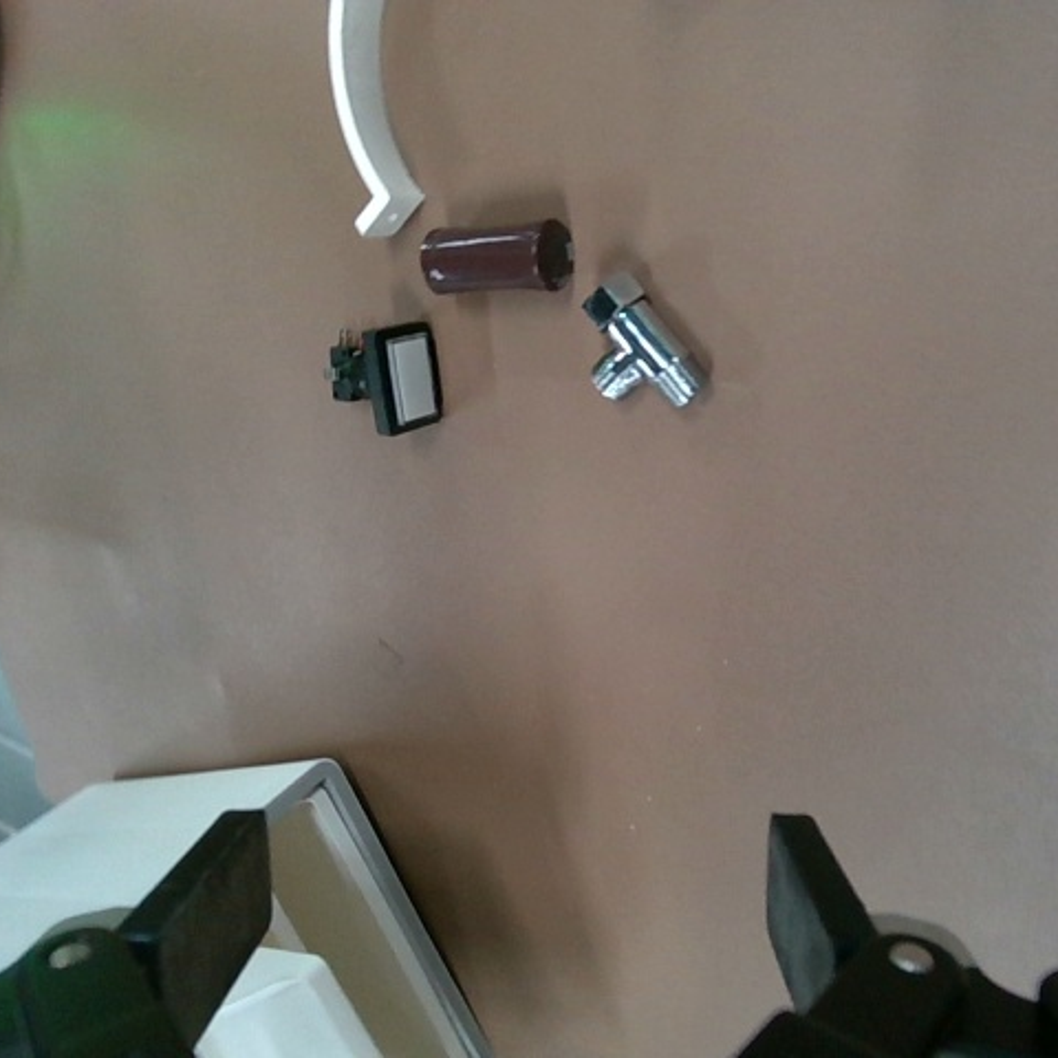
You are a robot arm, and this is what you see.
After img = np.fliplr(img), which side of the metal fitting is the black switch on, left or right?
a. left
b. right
b
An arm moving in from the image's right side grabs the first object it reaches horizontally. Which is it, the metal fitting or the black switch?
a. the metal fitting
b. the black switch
a
